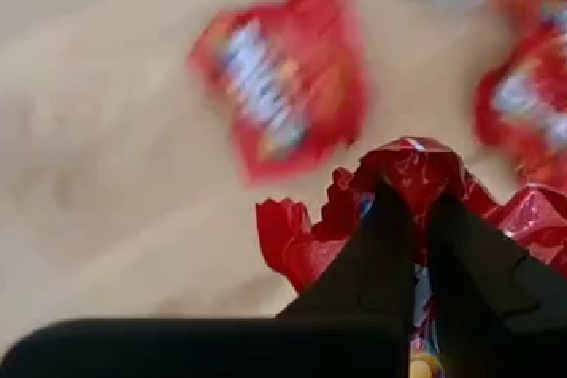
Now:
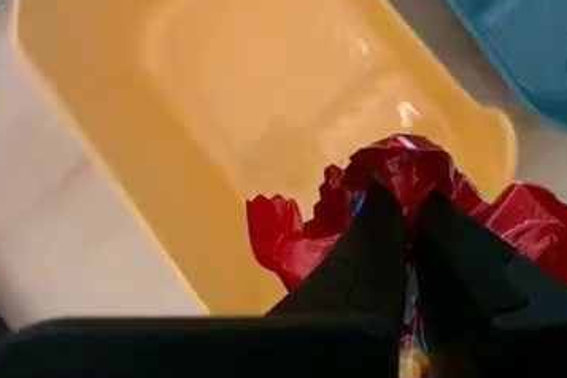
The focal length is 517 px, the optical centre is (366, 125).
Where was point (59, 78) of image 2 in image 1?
out of view
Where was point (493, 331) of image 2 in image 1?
on the gripper
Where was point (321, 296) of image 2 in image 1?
on the gripper
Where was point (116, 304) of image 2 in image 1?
out of view
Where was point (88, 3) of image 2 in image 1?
out of view
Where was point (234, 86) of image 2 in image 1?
out of view
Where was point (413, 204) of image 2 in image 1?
on the gripper
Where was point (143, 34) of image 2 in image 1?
out of view
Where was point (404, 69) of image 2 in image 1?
out of view
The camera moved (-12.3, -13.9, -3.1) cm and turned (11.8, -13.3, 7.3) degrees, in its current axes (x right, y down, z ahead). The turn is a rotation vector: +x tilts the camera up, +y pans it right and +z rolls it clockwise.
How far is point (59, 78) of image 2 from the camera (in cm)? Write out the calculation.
Same point in image 1: out of view, so can't triangulate
Depth by eye ≈ 22.6 cm
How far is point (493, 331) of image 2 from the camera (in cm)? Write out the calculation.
Same point in image 1: it moves with the camera, so can't triangulate
Depth by eye ≈ 5.7 cm
